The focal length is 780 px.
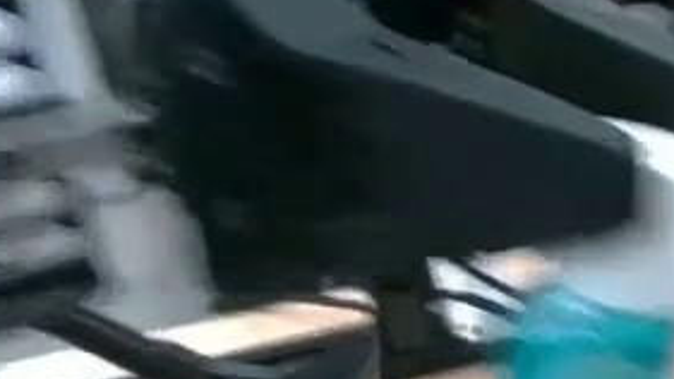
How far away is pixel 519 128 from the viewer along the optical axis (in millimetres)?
98

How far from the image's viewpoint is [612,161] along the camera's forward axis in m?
0.090

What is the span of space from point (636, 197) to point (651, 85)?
0.116 feet

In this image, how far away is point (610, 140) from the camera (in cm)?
9.0

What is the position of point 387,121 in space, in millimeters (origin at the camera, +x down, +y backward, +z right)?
(-10, -115, 8)

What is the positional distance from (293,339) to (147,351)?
11.0 centimetres

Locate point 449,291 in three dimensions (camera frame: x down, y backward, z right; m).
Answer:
(0.074, -0.556, 0.083)

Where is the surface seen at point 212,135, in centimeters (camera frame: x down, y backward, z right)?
(-0.9, -13.1, -1.9)

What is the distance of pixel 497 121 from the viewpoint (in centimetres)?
10.1

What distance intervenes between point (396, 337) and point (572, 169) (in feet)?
1.481

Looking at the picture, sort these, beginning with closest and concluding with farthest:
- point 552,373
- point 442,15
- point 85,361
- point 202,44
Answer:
point 552,373
point 202,44
point 442,15
point 85,361

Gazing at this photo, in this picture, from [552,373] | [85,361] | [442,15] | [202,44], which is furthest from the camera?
[85,361]

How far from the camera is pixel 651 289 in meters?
0.094

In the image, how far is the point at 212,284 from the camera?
13.6 centimetres

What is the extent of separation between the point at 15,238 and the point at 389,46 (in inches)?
2.90

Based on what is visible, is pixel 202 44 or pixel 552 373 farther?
pixel 202 44

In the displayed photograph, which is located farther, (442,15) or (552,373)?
(442,15)

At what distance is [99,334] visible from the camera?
0.530 metres

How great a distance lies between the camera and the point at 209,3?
128mm

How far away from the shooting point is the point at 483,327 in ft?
1.766

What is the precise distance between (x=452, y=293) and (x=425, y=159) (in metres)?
0.458

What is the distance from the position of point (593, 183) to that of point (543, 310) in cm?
2.1
